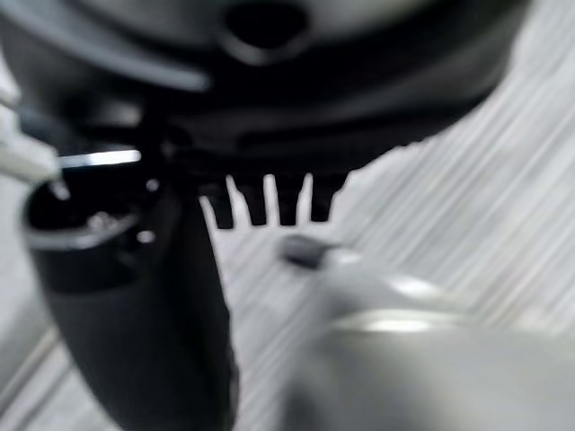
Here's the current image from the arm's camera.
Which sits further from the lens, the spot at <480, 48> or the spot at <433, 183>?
the spot at <433, 183>
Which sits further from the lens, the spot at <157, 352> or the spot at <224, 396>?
the spot at <224, 396>
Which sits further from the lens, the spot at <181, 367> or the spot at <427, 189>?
the spot at <427, 189>
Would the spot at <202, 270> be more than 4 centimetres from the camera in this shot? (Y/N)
Y
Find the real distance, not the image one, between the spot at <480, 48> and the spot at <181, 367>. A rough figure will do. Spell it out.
ten centimetres
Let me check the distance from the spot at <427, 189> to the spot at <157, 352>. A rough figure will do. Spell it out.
sixty centimetres
